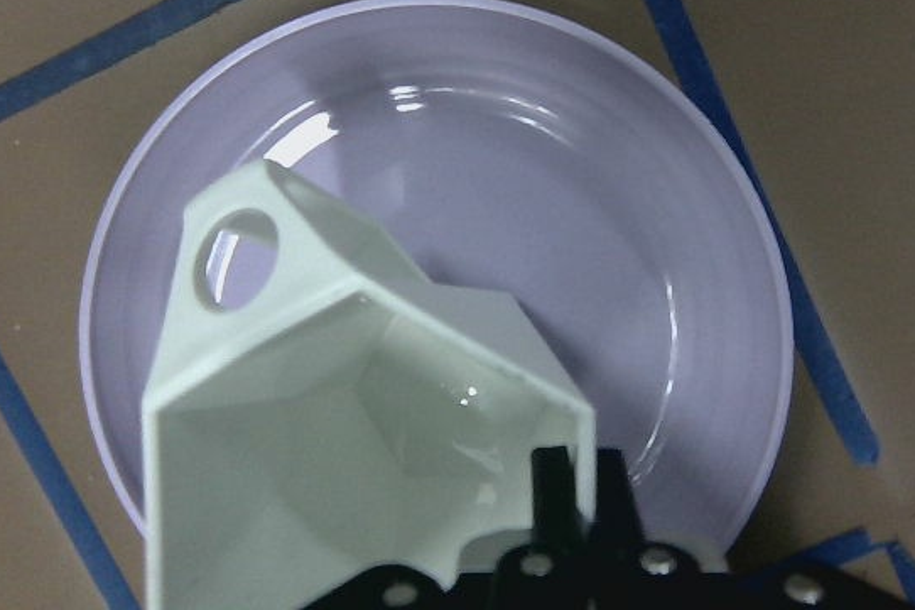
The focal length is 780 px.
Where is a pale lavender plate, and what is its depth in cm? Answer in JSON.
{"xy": [657, 223], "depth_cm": 22.8}
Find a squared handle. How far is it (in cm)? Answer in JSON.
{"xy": [235, 257], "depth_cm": 22.9}
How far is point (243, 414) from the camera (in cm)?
16.1
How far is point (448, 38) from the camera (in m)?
0.215
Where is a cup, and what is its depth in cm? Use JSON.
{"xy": [351, 374], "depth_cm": 21.9}
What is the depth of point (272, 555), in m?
0.160
